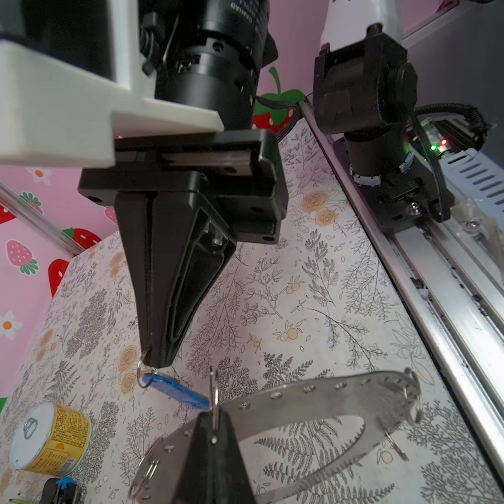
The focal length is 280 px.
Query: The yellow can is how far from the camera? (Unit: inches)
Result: Around 13.6 inches.
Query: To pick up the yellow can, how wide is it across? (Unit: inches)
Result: Around 3.8 inches.
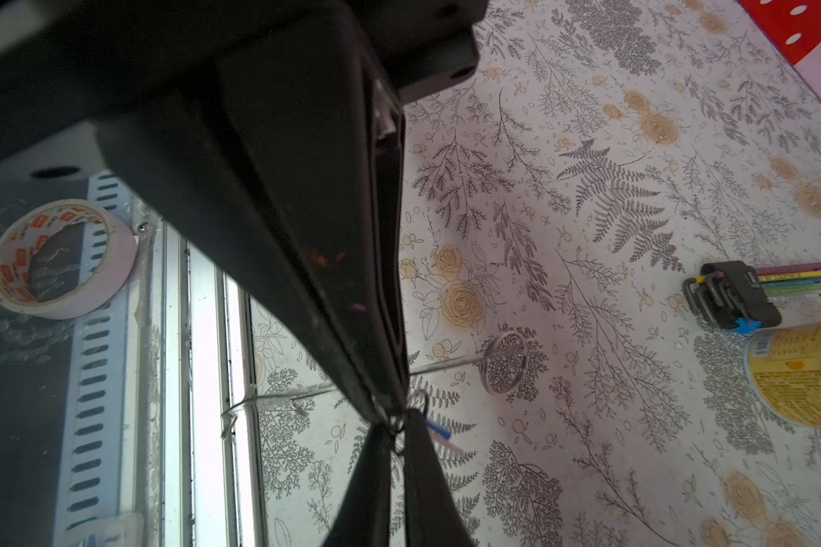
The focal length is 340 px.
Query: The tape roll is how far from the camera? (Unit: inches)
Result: Around 11.0 inches.
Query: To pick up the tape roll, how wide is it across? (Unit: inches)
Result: Around 3.8 inches.
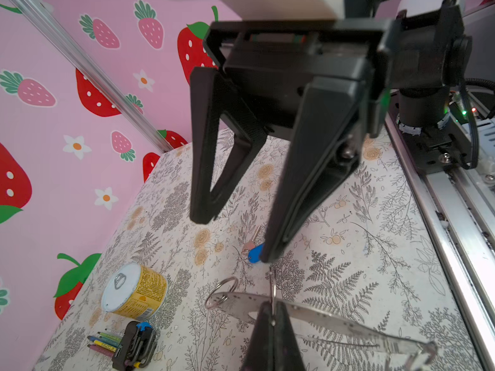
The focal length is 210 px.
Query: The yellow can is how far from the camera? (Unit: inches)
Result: Around 12.9 inches.
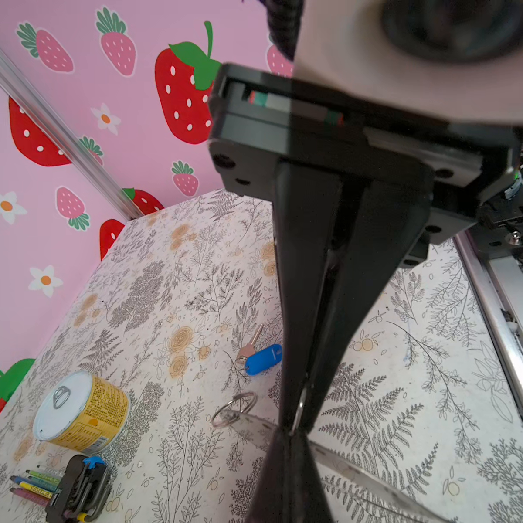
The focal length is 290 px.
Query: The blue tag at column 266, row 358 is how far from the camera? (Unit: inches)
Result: Around 13.1 inches.
